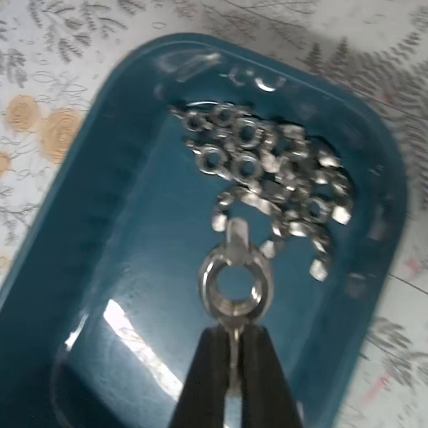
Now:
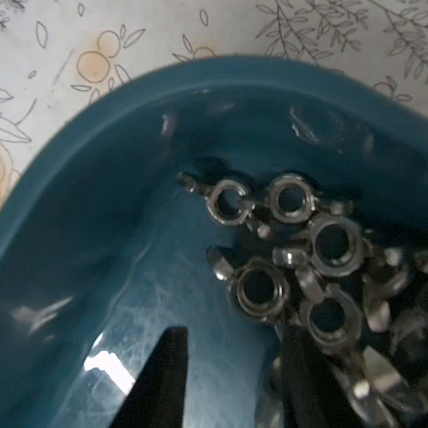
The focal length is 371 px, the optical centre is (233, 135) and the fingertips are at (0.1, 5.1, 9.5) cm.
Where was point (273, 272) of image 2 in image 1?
[219, 152]
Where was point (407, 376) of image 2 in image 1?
[284, 186]
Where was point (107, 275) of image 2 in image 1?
[136, 162]
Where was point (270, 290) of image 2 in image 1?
[218, 160]
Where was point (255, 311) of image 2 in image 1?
[210, 170]
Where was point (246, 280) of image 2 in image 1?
[206, 157]
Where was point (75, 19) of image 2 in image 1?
[115, 46]
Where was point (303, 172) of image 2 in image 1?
[228, 101]
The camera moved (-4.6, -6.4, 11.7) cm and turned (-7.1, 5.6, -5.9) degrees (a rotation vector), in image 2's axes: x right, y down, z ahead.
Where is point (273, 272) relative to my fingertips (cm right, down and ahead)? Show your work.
In image 1: (219, 152)
Lens distortion: small
Corrected for the turn = (219, 152) rotated by (7.1, -5.6, 5.9) degrees = (183, 103)
Disparity in y = 103 − 272 = -169 px
Pixels from centre = 103 − 135 = -32 px
Depth = (focal length × move down − pixels from centre × move ahead) ÷ disparity = (371 × (-6.4) − (-32) × 11.7) ÷ (-169) = (-2374.4 − (-374.4)) ÷ (-169) = -2000 ÷ (-169) = 11.8 cm
Right of the camera ≈ 1.3 cm
Down from the camera ≈ 4.1 cm
From the fingertips = (right, down, depth) − fingertips = (1.3, 4.1, 11.8) − (0.1, 5.1, 9.5) = (1.2, -1.0, 2.3) cm
Between the fingers? no
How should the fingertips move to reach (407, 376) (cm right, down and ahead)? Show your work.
In image 1: (284, 186)
Lens distortion: small
Corrected for the turn = (284, 186) rotated by (7.1, -5.6, 5.9) degrees = (244, 143)
Disparity in y = 143 − 376 = -233 px
Pixels from centre = 143 − 135 = 8 px
Depth = (focal length × move down − pixels from centre × move ahead) ÷ disparity = (371 × (-6.4) − 8 × 11.7) ÷ (-233) = (-2374.4 − 93.6) ÷ (-233) = -2468 ÷ (-233) = 10.6 cm
Right of the camera ≈ 5.0 cm
Down from the camera ≈ 6.4 cm
From the fingertips = (right, down, depth) − fingertips = (5.0, 6.4, 10.6) − (0.1, 5.1, 9.5) = (4.9, 1.3, 1.1) cm
Between the fingers? maybe
